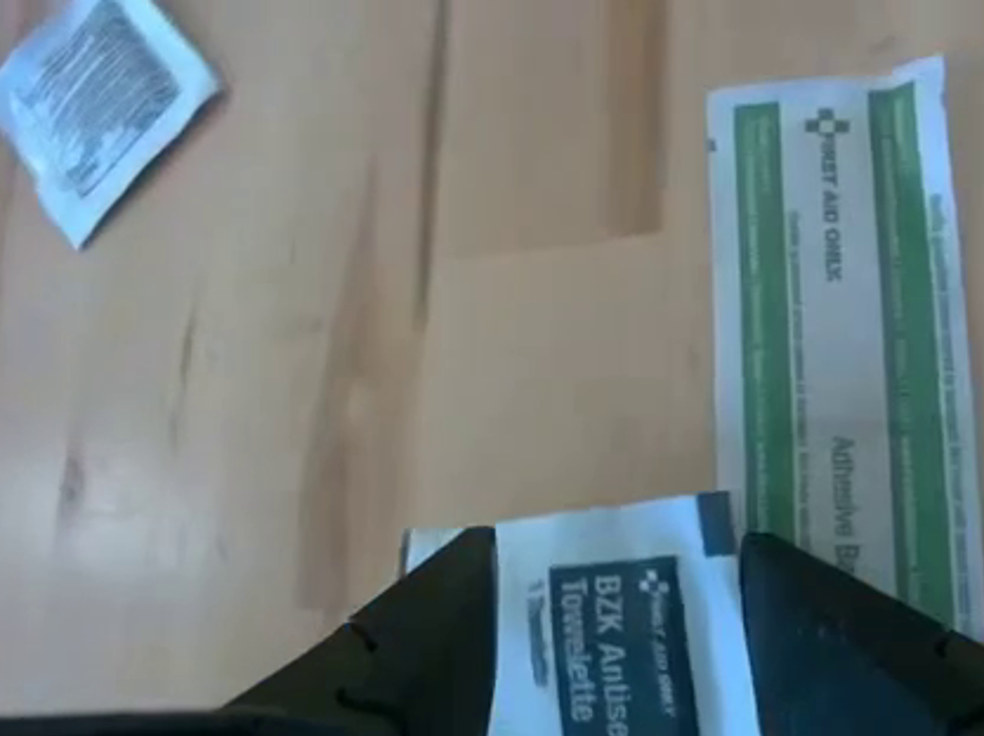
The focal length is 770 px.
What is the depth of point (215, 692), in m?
0.139
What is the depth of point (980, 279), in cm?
10.5
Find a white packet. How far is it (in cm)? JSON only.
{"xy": [97, 90], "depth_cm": 17.7}
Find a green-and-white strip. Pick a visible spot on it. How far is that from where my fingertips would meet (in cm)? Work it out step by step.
Where the fingertips would meet: pixel (629, 564), depth ≈ 11.0 cm
Green-and-white strip: pixel (843, 376), depth ≈ 10.9 cm
Forward = object depth − fingertip depth = 10.9 − 11.0 = -0.1 cm
Right of the fingertips ≈ 3.1 cm
Down from the fingertips ≈ -2.7 cm
Straight-line distance = √(forward² + right² + down²) = √((-0.1)² + 3.1² + (-2.7)²) = 4.1 cm
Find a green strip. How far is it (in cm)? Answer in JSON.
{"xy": [921, 529], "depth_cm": 10.2}
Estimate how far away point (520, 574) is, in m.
0.121
